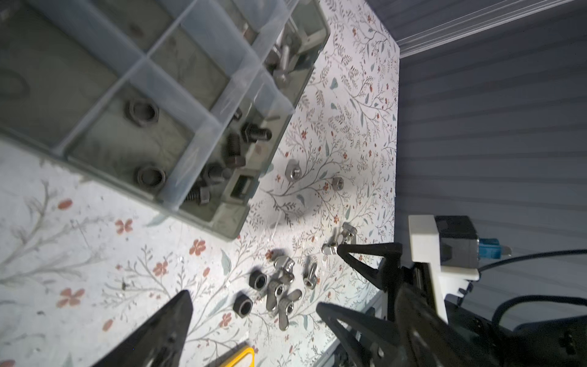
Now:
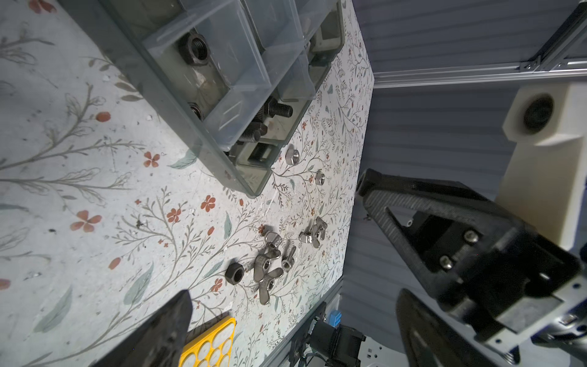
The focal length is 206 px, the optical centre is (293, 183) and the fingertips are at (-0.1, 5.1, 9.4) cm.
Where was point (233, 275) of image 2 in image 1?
[239, 309]
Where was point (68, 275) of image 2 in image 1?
[65, 345]
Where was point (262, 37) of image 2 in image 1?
[225, 64]
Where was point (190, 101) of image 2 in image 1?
[153, 159]
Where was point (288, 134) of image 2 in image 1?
[265, 161]
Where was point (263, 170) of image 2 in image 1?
[242, 206]
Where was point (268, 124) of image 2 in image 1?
[254, 149]
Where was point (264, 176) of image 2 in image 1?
[244, 213]
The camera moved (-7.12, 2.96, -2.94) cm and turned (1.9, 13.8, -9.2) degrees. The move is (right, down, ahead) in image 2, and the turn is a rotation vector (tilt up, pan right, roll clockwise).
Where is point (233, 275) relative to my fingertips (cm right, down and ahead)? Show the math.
In image 1: (239, 309)
Lens distortion: small
Corrected for the turn = (239, 309) rotated by (-1.9, -13.8, 9.2) degrees = (155, 318)
Shift in x = 155 - 233 = -78 px
Pixels from centre = 155 - 293 = -138 px
Depth = (focal length * move right - pixels from centre * move ahead) / shift = (206 * (-7.12) - (-138) * (-2.94)) / (-78) = (-1466.72 - 405.72) / (-78) = -1872.44 / (-78) = 24.0 cm
Right of the camera: about -7.1 cm
Down from the camera: about 10.1 cm
Offset = (right, down, depth) - fingertips = (-7.1, 10.1, 24.0) - (-0.1, 5.1, 9.4) = (-7.0, 5.0, 14.6) cm
Between the fingers? no
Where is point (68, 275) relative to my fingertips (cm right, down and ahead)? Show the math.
In image 1: (65, 345)
Lens distortion: small
Corrected for the turn = (65, 345) rotated by (-1.9, -13.8, 9.2) degrees = (-144, 371)
Shift in x = -144 - 68 = -212 px
Pixels from centre = -144 - 293 = -437 px
Depth = (focal length * move right - pixels from centre * move ahead) / shift = (206 * (-7.12) - (-437) * (-2.94)) / (-212) = (-1466.72 - 1284.78) / (-212) = -2751.5 / (-212) = 13.0 cm
Right of the camera: about -14.3 cm
Down from the camera: about 5.4 cm
Offset = (right, down, depth) - fingertips = (-14.3, 5.4, 13.0) - (-0.1, 5.1, 9.4) = (-14.2, 0.3, 3.6) cm
Between the fingers? no
